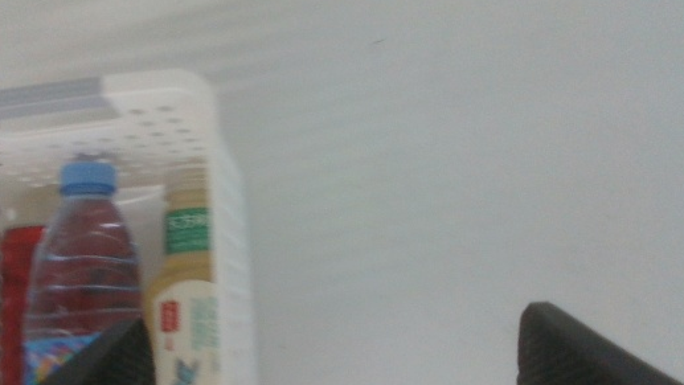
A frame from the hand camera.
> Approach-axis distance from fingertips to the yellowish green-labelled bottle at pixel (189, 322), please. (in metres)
0.211 m
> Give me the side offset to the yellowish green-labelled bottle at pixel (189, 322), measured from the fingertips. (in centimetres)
left by 8.5 cm
